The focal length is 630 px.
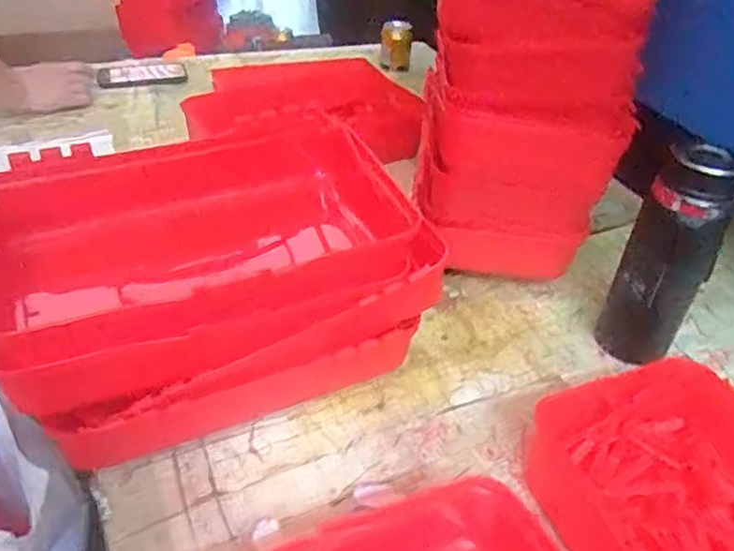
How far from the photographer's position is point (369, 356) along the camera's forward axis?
1.949ft

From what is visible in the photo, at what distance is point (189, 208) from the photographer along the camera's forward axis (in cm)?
63.2

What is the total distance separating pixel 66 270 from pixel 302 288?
26.0cm

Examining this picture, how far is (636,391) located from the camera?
0.57m

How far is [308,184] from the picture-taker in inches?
26.81

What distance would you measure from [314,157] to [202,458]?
0.32 m

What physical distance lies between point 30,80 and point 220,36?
0.81 metres

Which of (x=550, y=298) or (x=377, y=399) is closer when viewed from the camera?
(x=377, y=399)

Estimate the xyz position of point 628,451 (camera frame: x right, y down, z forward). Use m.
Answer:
(0.236, 0.158, 0.566)

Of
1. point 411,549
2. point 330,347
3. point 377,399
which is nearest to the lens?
point 411,549

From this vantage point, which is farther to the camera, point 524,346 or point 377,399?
point 524,346

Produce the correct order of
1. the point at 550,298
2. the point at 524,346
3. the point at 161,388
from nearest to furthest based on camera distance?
the point at 161,388 → the point at 524,346 → the point at 550,298

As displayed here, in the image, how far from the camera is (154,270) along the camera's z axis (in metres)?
0.64

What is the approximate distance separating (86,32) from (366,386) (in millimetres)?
1689

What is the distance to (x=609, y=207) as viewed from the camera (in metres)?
0.92

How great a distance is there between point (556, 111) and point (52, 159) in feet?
1.60

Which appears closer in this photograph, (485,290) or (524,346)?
(524,346)

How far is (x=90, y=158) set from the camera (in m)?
0.56

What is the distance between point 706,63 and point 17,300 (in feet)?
2.64

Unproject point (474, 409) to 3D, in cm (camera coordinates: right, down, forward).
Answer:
(10.8, 13.5, 63.2)

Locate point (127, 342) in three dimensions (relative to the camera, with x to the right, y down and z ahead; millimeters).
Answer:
(-175, 49, 459)

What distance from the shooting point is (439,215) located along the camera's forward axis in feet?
2.38

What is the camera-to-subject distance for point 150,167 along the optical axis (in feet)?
1.93
